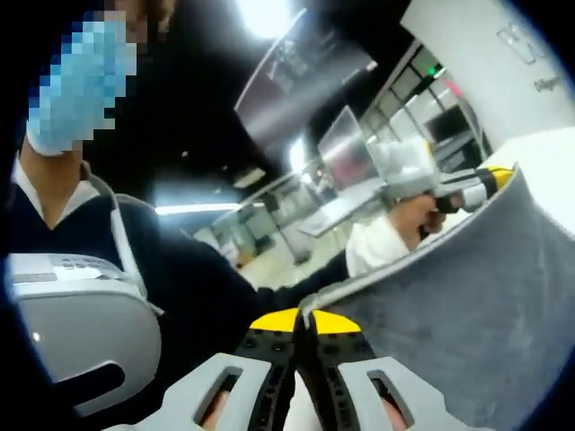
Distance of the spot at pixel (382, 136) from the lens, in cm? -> 449.3 cm
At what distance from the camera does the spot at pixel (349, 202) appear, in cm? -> 55.0 cm
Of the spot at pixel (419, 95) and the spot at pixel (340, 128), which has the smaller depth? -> The spot at pixel (340, 128)
